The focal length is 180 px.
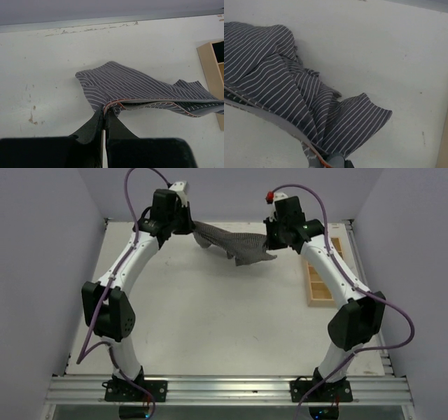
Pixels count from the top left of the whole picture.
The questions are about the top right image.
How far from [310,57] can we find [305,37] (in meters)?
0.04

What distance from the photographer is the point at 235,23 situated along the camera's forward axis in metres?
0.38

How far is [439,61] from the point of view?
35.3 cm

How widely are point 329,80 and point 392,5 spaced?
0.20 meters

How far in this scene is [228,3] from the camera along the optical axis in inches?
15.32

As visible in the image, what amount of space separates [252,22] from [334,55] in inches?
7.19

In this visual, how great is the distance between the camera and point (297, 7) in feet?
1.24

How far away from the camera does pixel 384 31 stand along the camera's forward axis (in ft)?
1.20

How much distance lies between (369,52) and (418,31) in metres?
0.11

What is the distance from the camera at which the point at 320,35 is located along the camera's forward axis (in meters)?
0.37

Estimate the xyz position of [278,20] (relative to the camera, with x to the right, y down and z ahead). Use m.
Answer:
(-0.117, -0.128, 0.381)

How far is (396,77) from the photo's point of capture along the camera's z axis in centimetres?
36.1

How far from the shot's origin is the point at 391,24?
0.36 metres

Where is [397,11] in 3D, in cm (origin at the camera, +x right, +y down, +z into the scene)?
(12.2, -14.5, 36.2)

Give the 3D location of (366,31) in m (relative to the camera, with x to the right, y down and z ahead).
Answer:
(0.060, -0.104, 0.367)

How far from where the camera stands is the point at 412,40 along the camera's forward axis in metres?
0.36

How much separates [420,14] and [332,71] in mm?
208

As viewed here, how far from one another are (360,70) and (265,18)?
0.729ft
